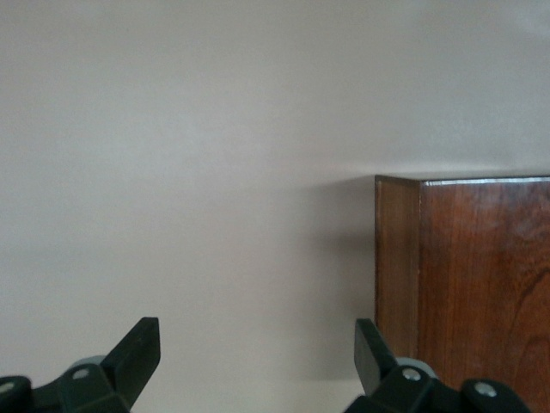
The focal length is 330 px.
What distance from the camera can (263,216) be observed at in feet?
2.046

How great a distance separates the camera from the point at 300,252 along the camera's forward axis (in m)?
0.630

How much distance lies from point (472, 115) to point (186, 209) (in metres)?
0.545

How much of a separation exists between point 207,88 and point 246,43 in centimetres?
10.3

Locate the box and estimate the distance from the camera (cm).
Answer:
[480, 284], 41.2 cm

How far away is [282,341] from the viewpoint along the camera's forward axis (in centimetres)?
65.6

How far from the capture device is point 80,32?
0.589m

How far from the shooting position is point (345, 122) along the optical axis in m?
0.595

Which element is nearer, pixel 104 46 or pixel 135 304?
pixel 104 46

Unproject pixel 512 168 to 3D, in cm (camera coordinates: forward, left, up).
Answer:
(59.6, -42.4, 7.6)

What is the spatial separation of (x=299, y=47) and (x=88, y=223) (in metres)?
0.510

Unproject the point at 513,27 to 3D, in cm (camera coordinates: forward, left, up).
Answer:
(56.5, -40.2, 31.2)

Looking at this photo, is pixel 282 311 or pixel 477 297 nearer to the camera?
pixel 477 297

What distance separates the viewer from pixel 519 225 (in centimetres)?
40.1

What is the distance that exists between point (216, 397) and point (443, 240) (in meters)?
0.549

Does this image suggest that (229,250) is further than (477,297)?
Yes

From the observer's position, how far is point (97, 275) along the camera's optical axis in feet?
2.134

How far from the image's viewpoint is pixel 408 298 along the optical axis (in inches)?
17.80
